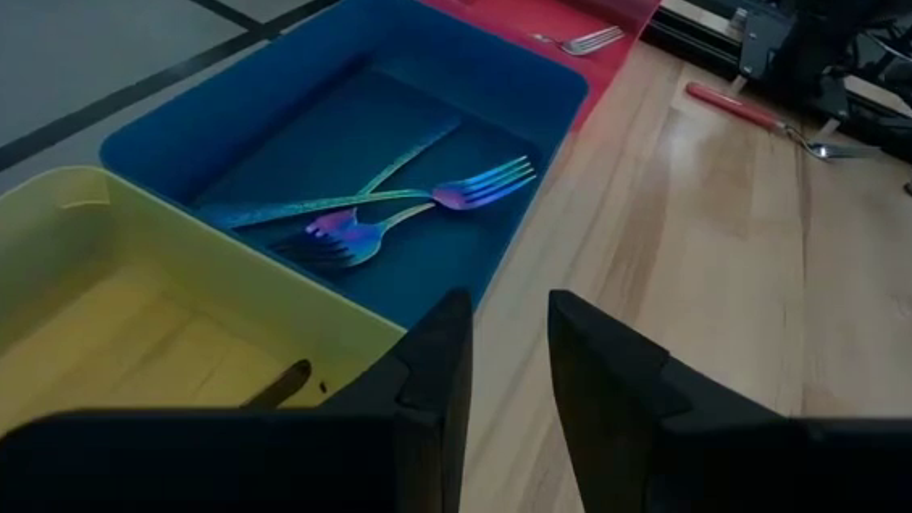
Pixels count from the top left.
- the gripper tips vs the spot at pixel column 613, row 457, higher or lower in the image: higher
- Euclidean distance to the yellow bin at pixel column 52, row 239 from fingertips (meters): 0.231
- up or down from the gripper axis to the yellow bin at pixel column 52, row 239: down
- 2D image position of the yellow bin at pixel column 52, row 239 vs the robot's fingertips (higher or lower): higher
